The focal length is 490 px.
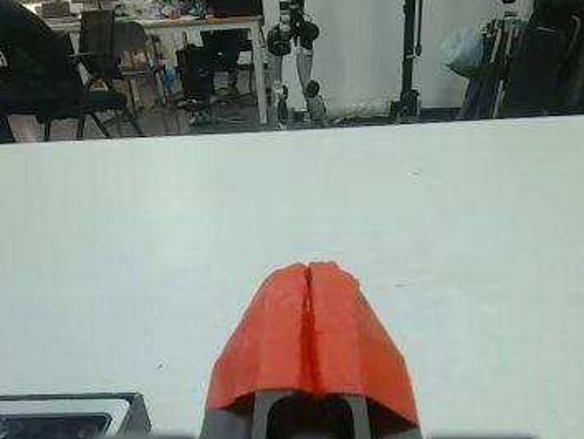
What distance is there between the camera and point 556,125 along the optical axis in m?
0.642

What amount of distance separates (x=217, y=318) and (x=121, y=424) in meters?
0.108

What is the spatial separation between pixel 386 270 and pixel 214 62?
3.990 metres

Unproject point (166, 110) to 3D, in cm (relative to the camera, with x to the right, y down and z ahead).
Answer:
(-95.8, -80.8, 405.0)

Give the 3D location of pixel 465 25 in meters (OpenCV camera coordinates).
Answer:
(1.078, -1.171, 3.326)

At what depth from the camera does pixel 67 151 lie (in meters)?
0.700

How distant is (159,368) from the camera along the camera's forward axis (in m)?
0.246

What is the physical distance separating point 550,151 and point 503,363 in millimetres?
384

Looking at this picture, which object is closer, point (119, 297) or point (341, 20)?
point (119, 297)

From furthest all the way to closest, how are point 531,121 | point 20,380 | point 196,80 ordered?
1. point 196,80
2. point 531,121
3. point 20,380

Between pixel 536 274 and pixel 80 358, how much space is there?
0.275 metres

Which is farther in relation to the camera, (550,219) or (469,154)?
(469,154)

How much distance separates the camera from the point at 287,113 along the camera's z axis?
3.406m

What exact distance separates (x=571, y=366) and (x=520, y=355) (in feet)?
0.076

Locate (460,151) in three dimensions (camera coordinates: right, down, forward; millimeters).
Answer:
(186, -73, 566)

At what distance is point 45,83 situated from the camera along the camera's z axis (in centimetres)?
269.7

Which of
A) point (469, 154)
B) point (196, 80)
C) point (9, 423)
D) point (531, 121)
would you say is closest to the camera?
point (9, 423)

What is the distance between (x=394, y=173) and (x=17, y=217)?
0.361 m

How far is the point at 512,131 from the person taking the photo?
24.79 inches

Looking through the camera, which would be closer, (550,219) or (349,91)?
(550,219)

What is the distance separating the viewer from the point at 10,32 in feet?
8.213

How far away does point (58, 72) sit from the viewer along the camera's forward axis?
2.703 metres

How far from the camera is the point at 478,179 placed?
477 millimetres
